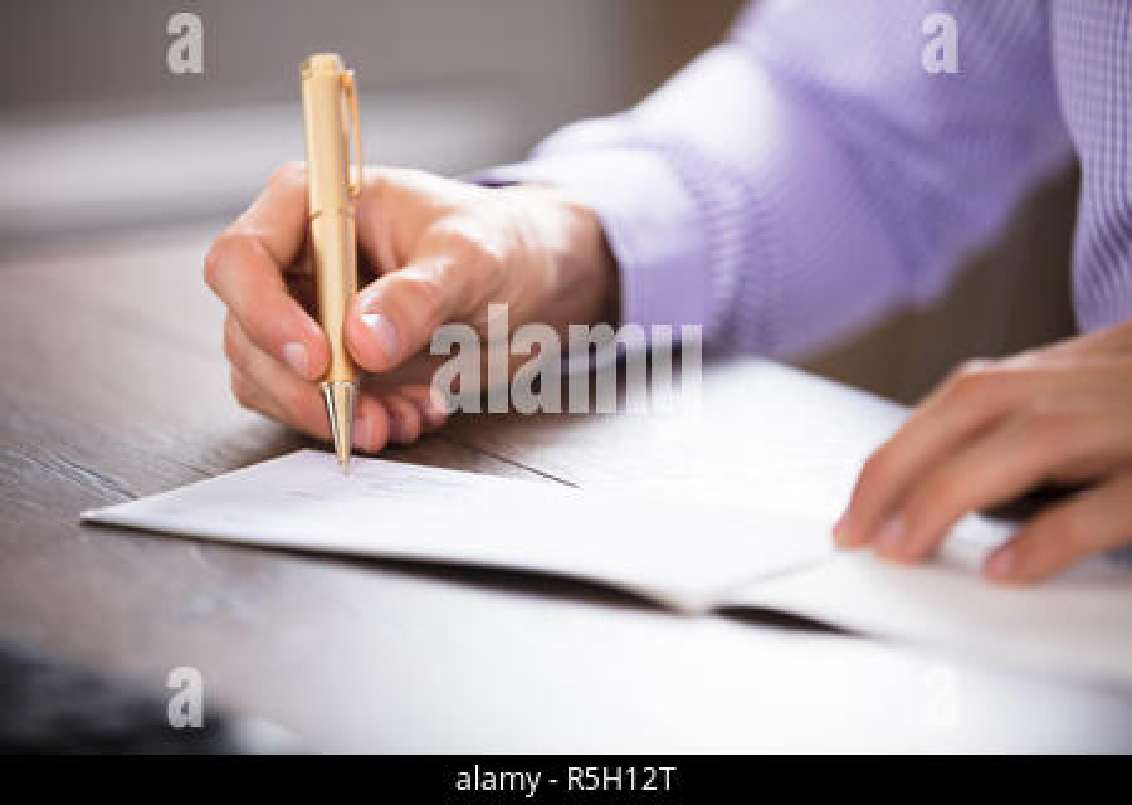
<question>In this picture, how far from the camera is the gold pen at pixel 333,225?
1. 62.4 cm 2. 133.6 cm</question>
<answer>1</answer>
<question>Which is closer: pixel 871,111, pixel 630,640?
1. pixel 871,111 2. pixel 630,640</question>
<answer>2</answer>
<question>Checking: how far is the shirt cuff at pixel 635,225 from my camera right now?
1. 115.6 cm 2. 75.2 cm</question>
<answer>2</answer>
<question>Can you tell how far the pen clip at pixel 353,132 is from the camera?
1. 66.5 cm 2. 144.4 cm 3. 313.7 cm</question>
<answer>1</answer>
<question>whether pixel 937,227 is farther from the viewer than pixel 519,527
1. No 2. Yes</question>
<answer>2</answer>
<question>Compute the norm of the vector from the pen clip at pixel 353,132 to the shirt cuff at pixel 635,225.
1. 8.5 cm 2. 5.6 cm 3. 13.0 cm</question>
<answer>3</answer>
